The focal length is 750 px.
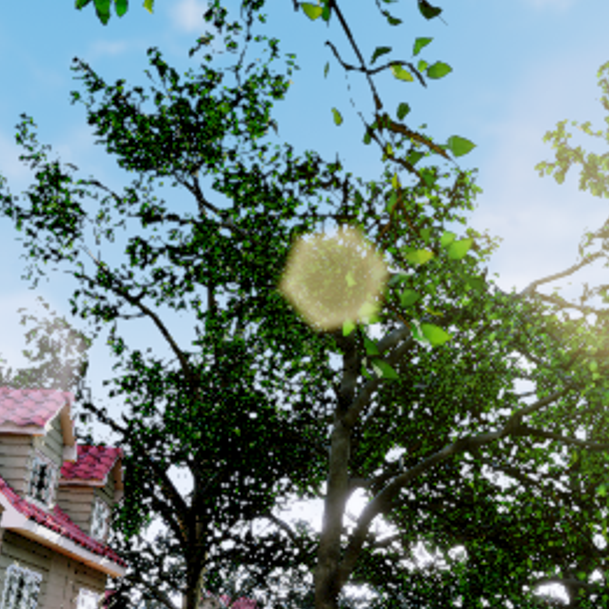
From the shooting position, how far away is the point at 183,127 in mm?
31100

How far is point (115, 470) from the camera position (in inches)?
849

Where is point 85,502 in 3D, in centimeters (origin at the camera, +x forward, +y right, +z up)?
(1971, -615, -544)

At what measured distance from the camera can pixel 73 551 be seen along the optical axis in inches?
664

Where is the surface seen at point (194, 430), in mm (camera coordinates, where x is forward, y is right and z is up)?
(21769, -3426, -3736)

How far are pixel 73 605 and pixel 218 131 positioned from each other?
66.5ft

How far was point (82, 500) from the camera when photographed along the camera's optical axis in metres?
19.7

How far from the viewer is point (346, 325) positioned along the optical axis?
389 centimetres

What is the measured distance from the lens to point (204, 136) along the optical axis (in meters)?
31.0

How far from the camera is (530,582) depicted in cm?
2192

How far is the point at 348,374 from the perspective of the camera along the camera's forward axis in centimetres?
2295

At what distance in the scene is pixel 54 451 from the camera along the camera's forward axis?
16770 millimetres

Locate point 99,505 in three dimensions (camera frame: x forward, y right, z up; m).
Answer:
(20.46, -5.97, -5.70)
